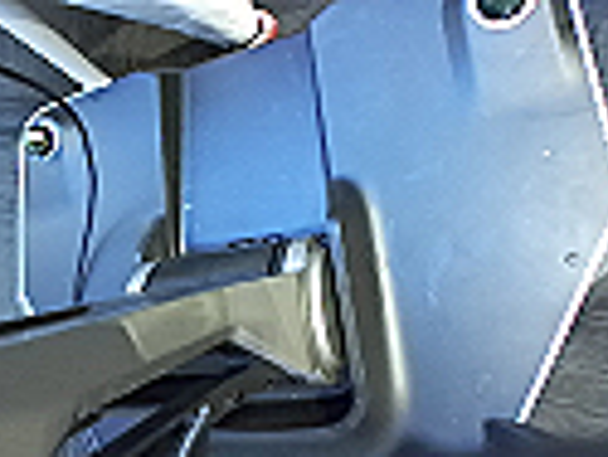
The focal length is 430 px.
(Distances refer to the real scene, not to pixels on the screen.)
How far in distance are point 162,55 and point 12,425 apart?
81.7 cm

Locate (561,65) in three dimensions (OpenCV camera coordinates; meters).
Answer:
(0.220, -0.139, 0.378)

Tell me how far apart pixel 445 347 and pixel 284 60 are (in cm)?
36.3

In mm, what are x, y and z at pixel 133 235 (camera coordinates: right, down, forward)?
(-201, 9, 488)

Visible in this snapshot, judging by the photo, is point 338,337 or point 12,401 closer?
point 12,401

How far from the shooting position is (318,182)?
0.460 m

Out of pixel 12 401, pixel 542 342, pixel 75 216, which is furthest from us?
pixel 75 216

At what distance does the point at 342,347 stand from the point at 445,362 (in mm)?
89

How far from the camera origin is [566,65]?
377mm

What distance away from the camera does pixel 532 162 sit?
0.377 metres

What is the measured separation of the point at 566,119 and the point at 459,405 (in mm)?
260

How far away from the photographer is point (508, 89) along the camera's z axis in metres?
0.389

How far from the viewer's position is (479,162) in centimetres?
38.9

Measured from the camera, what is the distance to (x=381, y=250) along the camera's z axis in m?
0.403

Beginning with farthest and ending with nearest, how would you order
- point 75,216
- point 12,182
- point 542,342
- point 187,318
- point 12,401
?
point 12,182
point 75,216
point 542,342
point 187,318
point 12,401

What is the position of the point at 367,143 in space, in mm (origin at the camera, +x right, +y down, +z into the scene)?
(61, -83, 420)

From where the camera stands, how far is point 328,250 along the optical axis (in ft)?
1.284

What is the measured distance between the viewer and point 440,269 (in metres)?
0.387

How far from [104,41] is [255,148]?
1.910 ft

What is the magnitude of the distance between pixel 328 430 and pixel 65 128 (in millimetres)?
478

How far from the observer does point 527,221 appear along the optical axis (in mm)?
372

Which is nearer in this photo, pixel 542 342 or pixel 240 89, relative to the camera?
pixel 542 342

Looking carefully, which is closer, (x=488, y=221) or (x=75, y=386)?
(x=75, y=386)
